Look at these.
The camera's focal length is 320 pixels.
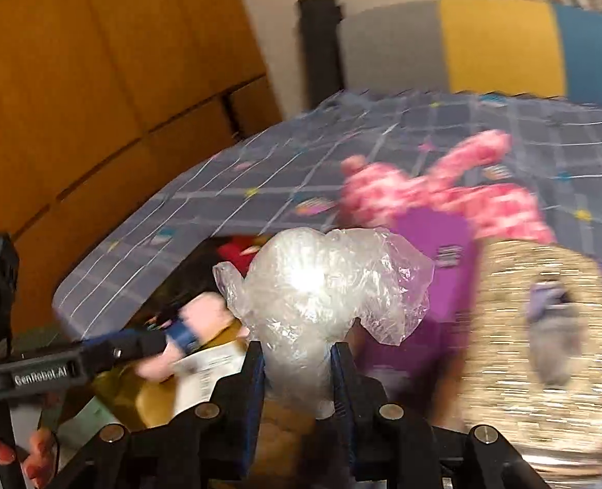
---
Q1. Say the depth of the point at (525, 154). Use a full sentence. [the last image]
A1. The range from the camera to the point at (525, 154) is 20.3 inches.

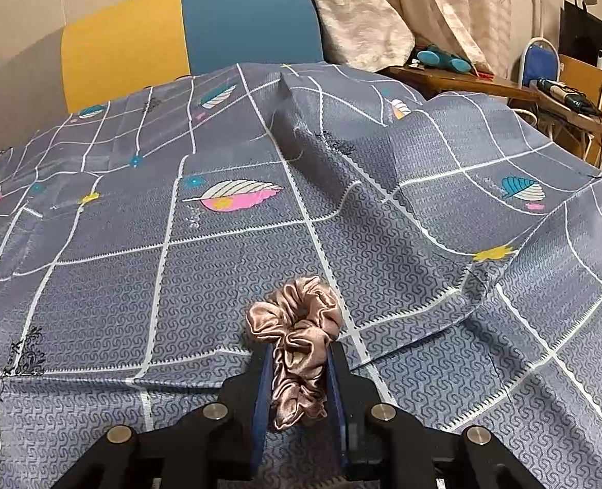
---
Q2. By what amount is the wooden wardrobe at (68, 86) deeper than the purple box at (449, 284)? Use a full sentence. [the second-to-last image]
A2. The difference in camera distance, the wooden wardrobe at (68, 86) minus the purple box at (449, 284), is 19.4 inches.

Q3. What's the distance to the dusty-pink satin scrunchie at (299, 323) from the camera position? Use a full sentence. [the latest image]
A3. The depth of the dusty-pink satin scrunchie at (299, 323) is 5.3 inches.

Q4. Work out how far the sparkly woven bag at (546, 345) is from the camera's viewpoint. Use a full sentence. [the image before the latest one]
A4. The sparkly woven bag at (546, 345) has a depth from the camera of 5.0 inches.

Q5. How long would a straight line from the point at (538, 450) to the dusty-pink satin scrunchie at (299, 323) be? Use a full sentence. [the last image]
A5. Going straight from the point at (538, 450) to the dusty-pink satin scrunchie at (299, 323) covers 5.0 inches.

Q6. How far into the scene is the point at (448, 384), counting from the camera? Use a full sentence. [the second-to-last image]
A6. The z-distance from the camera to the point at (448, 384) is 5.9 inches.

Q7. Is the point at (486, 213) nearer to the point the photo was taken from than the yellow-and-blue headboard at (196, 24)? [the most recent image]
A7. Yes

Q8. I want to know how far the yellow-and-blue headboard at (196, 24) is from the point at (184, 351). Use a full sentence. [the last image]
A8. The straight-line distance between the yellow-and-blue headboard at (196, 24) and the point at (184, 351) is 34.2 inches.

